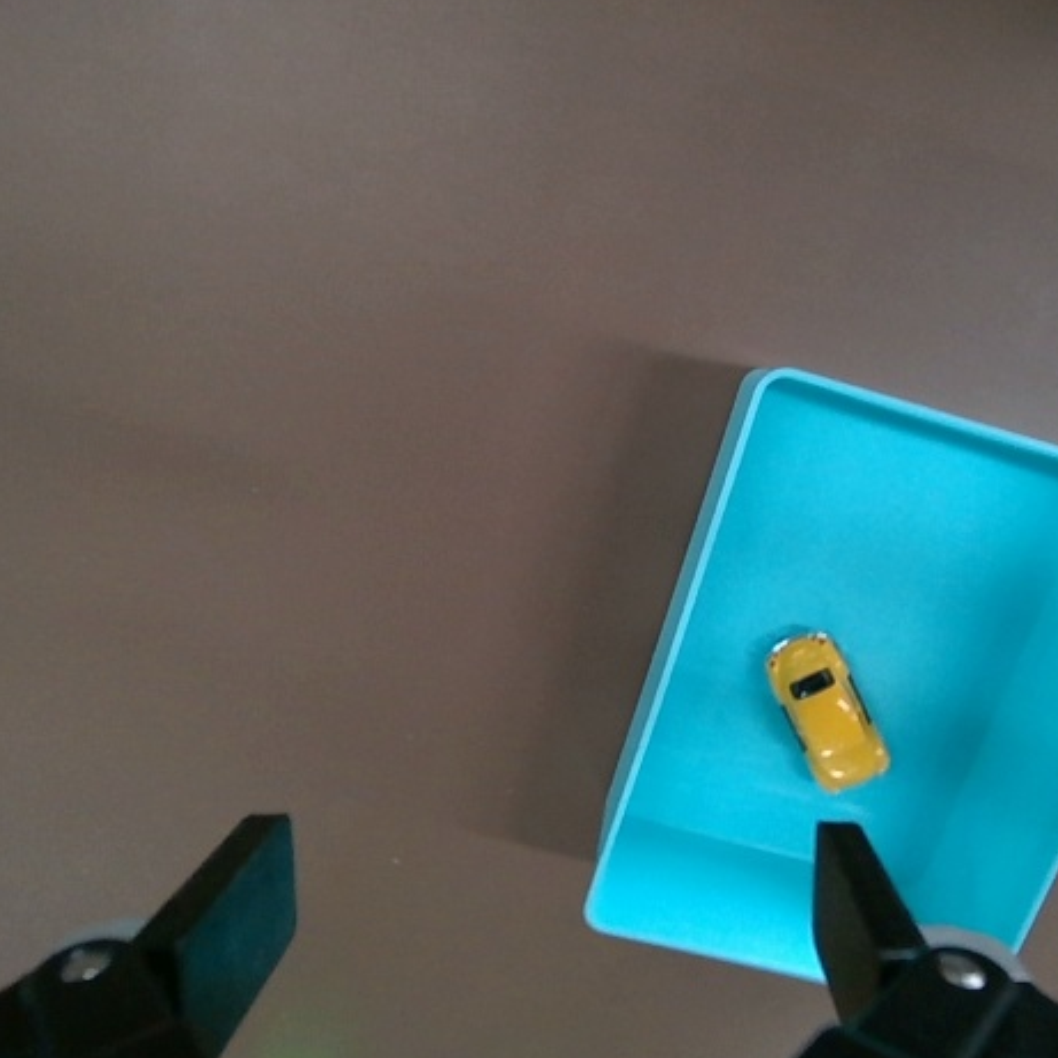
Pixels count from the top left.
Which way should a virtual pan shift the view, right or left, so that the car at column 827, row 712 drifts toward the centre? right
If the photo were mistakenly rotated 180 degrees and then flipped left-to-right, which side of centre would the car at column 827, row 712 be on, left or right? right
